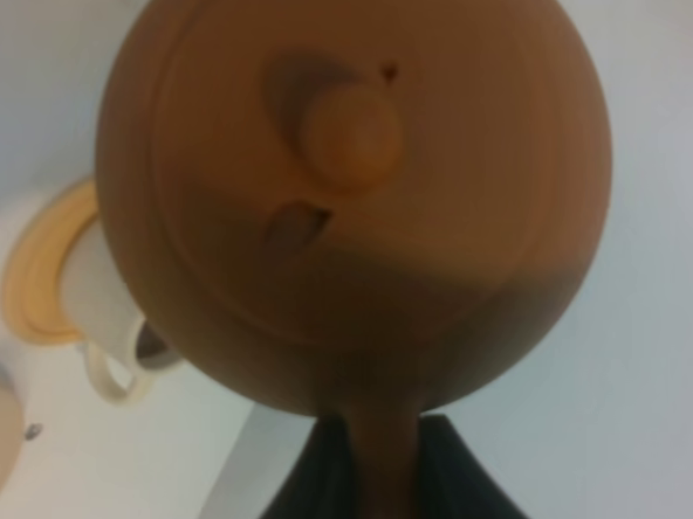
I need to know if the surface at (251, 139) is closer than 20 centimeters to the camera. Yes or no?
yes
Say which is more distant from the camera: the surface at (35, 177) or the surface at (654, 367).
I think the surface at (654, 367).
What's the depth to the surface at (32, 262)?
I'd estimate 22 centimeters.
